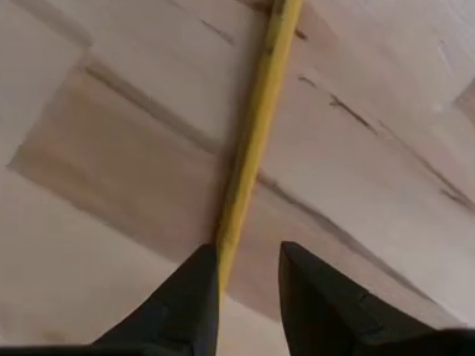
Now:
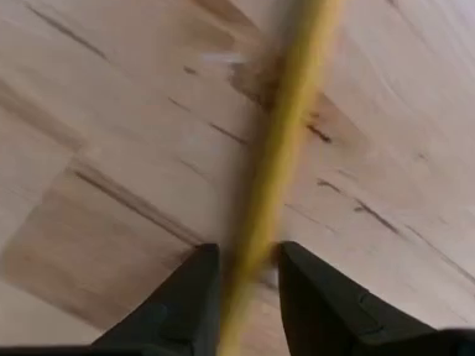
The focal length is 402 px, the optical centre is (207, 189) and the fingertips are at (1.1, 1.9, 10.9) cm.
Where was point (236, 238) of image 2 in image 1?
[237, 143]
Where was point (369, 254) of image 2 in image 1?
[346, 148]
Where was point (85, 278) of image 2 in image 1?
[99, 175]
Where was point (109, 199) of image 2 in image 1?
[117, 96]
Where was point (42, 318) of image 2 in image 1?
[58, 217]
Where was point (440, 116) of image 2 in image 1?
[398, 17]
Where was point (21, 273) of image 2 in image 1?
[38, 171]
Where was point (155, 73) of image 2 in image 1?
out of view
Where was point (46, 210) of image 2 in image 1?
[59, 105]
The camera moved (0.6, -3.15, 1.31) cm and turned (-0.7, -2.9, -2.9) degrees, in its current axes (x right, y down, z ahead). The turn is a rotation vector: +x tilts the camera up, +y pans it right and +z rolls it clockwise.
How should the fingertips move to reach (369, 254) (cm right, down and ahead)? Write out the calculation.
Match in image 1: (346, 148)
Lens distortion: small
With the camera's turn undone = (346, 148) rotated by (0.7, 2.9, 2.9) degrees = (371, 150)
Shift in y = 150 - 254 = -104 px
Pixels from centre = 150 - 189 = -39 px
Depth = (focal length * move down - pixels from centre * move ahead) / shift = (402 * (-3.15) - (-39) * 1.31) / (-104) = (-1266.3 - (-51.09)) / (-104) = -1215.21 / (-104) = 11.7 cm
Right of the camera = (x - centre x) * depth / focal length = (369 - 207) * 11.7 / 402 = 4.7 cm
Down from the camera = (y - centre y) * depth / focal length = (254 - 189) * 11.7 / 402 = 1.9 cm
From the fingertips = (right, down, depth) - fingertips = (4.7, 1.9, 11.7) - (1.1, 1.9, 10.9) = (3.6, 0.0, 0.8) cm
Between the fingers? maybe
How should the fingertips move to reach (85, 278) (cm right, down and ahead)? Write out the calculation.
Match in image 1: (99, 175)
Lens distortion: small
With the camera's turn undone = (99, 175) rotated by (0.7, 2.9, 2.9) degrees = (121, 165)
Shift in y = 165 - 278 = -113 px
Pixels from centre = 165 - 189 = -24 px
Depth = (focal length * move down - pixels from centre * move ahead) / shift = (402 * (-3.15) - (-24) * 1.31) / (-113) = (-1266.3 - (-31.44)) / (-113) = -1234.86 / (-113) = 10.9 cm
Right of the camera = (x - centre x) * depth / focal length = (85 - 207) * 10.9 / 402 = -3.3 cm
Down from the camera = (y - centre y) * depth / focal length = (278 - 189) * 10.9 / 402 = 2.4 cm
From the fingertips = (right, down, depth) - fingertips = (-3.3, 2.4, 10.9) - (1.1, 1.9, 10.9) = (-4.4, 0.5, 0.0) cm
Between the fingers? maybe
